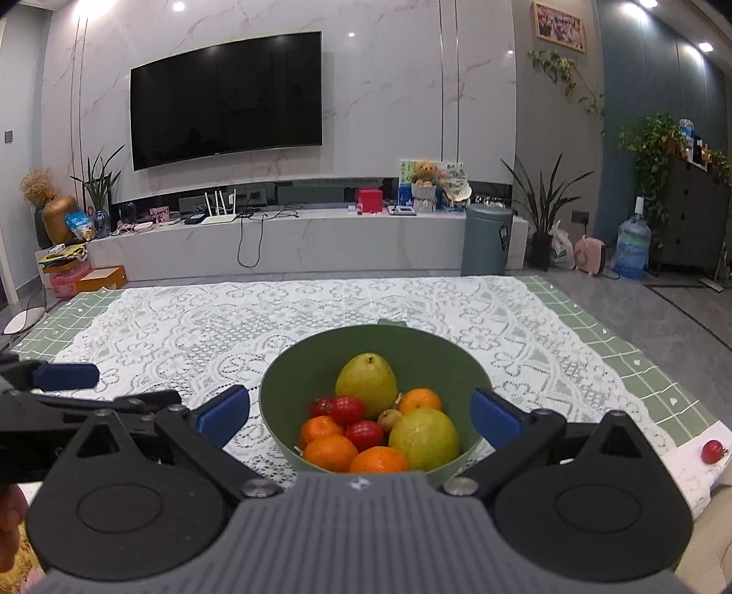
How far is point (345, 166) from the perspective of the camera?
74.36 inches

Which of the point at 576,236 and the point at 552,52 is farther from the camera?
the point at 576,236

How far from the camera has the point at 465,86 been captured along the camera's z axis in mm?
1684

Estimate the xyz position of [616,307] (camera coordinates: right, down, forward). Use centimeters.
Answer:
(139.0, 0.1, 147.9)

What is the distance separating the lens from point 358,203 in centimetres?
191.1

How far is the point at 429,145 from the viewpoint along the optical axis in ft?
6.068

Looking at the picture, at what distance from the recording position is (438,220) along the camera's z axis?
1.787 m

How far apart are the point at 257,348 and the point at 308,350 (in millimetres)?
163

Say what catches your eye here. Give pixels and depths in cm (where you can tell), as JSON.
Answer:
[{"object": "lace-covered tabletop", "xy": [229, 320]}, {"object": "round green plastic bowl", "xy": [305, 374], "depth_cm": 33.5}]

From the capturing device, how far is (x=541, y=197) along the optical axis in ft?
6.009

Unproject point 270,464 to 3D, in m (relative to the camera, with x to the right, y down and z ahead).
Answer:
(-0.084, 0.147, 0.289)

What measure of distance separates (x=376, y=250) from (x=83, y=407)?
5.875 feet

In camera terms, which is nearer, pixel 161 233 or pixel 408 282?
pixel 408 282

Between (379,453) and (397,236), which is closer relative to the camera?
(379,453)

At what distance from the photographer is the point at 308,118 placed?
5.484ft

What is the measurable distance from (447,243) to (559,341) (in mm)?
1441

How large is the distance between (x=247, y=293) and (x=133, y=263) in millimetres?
1675

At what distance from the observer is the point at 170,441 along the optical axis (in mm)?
70
